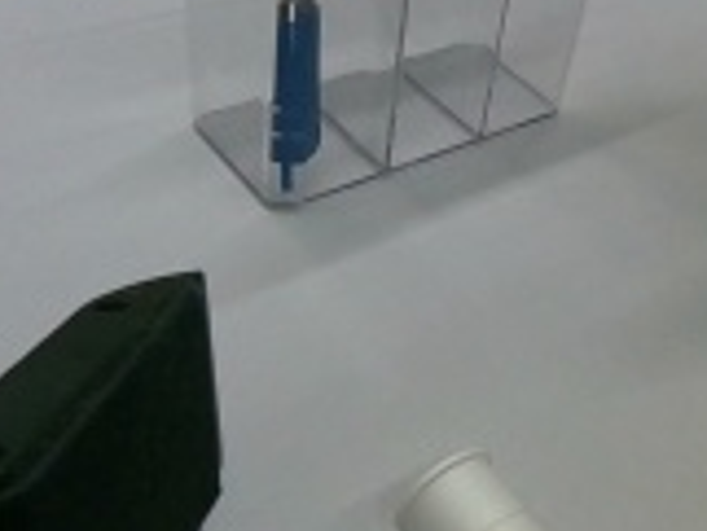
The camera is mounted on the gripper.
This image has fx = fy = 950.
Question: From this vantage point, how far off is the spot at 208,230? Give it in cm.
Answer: 29.8cm

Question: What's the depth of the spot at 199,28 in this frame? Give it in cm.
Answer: 30.2cm

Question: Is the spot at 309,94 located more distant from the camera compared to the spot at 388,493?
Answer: Yes

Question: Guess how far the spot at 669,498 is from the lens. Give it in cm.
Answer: 23.3cm

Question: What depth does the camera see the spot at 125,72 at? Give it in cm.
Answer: 35.9cm

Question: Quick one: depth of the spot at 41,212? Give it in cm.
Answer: 30.0cm

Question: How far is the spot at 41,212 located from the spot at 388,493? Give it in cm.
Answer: 14.0cm

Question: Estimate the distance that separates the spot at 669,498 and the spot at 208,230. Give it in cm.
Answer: 15.5cm

